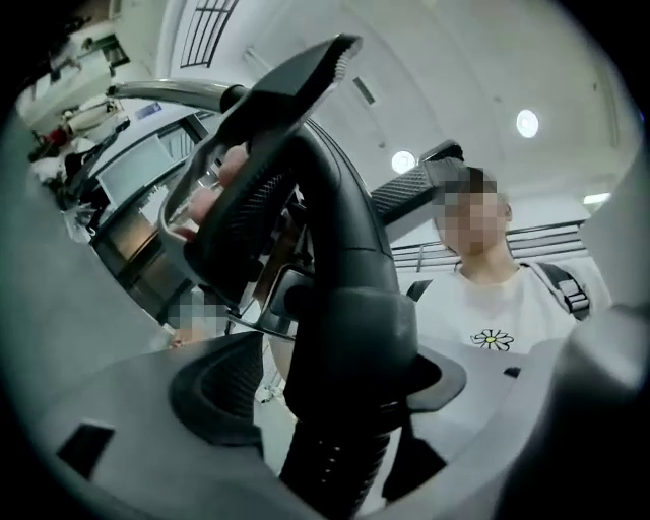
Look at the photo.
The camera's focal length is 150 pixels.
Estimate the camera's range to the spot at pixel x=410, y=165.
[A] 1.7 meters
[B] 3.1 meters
B
